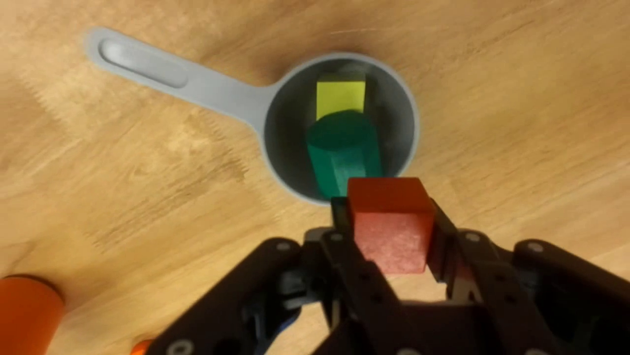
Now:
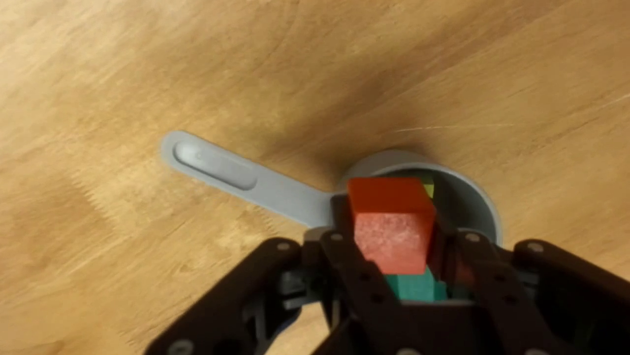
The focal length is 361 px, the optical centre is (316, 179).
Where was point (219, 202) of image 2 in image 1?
[165, 105]
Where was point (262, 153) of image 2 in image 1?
[201, 54]
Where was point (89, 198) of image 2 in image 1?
[39, 99]
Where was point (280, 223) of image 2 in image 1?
[226, 127]
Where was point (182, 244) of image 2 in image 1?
[133, 147]
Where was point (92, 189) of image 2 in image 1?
[41, 90]
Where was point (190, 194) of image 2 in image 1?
[135, 96]
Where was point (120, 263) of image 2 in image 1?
[76, 166]
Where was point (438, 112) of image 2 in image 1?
[373, 12]
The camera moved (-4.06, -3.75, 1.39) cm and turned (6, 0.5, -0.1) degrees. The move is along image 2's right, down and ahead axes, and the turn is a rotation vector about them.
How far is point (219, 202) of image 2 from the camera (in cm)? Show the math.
Match in image 1: (165, 105)
Lens distortion: small
With the camera's turn undone = (165, 105) rotated by (-6, -0.5, 0.1) degrees = (164, 143)
Disparity in y = 143 - 202 = -59 px
Pixels from centre = 143 - 179 = -36 px
Depth = (focal length * move down - pixels from centre * move ahead) / disparity = (361 * (-3.75) - (-36) * 1.39) / (-59) = (-1353.75 - (-50.04)) / (-59) = -1303.71 / (-59) = 22.1 cm
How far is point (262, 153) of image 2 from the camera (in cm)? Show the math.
Match in image 1: (201, 54)
Lens distortion: small
With the camera's turn undone = (201, 54) rotated by (-6, -0.5, 0.1) degrees = (201, 95)
Disparity in x = 201 - 262 = -61 px
Pixels from centre = 201 - 316 = -115 px
Depth = (focal length * move right - pixels from centre * move ahead) / disparity = (361 * (-4.06) - (-115) * 1.39) / (-61) = (-1465.66 - (-159.85)) / (-61) = -1305.81 / (-61) = 21.4 cm
